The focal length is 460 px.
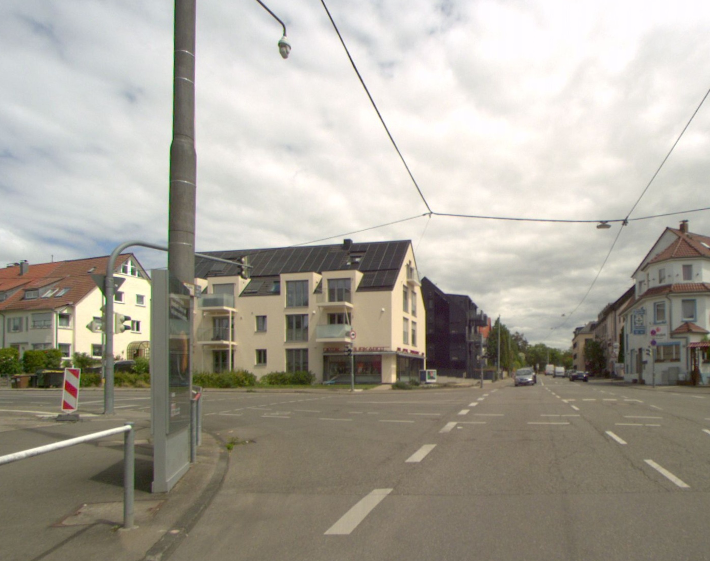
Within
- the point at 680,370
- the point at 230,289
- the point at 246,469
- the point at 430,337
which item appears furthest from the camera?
the point at 430,337

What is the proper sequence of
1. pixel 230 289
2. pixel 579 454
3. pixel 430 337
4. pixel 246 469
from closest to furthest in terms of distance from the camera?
pixel 579 454 < pixel 246 469 < pixel 230 289 < pixel 430 337

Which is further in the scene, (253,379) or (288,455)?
(253,379)

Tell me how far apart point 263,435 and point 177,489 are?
5.07 metres

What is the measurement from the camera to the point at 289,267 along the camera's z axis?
43.9 metres

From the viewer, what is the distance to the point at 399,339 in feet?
123

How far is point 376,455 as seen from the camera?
27.4ft

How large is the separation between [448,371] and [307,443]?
42.6 meters

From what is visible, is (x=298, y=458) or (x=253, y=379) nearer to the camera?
(x=298, y=458)

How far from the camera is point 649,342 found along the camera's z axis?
111ft

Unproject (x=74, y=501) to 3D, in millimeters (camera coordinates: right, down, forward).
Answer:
(-3242, 2662, 6076)

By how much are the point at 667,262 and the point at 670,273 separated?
3.17ft

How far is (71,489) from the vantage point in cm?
666

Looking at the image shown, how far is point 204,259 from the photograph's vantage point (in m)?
19.1

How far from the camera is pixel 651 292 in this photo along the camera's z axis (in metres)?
34.5

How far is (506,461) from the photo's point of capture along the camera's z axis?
7.06 metres

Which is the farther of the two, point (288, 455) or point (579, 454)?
point (288, 455)

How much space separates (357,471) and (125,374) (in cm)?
3681

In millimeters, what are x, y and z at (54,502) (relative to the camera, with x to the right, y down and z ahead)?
(-3457, 2664, 6101)

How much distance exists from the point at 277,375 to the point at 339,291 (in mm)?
8184

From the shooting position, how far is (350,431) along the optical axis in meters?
11.3

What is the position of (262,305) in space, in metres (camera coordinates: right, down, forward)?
(-7.08, 2.27, 41.16)

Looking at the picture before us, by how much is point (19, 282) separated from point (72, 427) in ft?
189
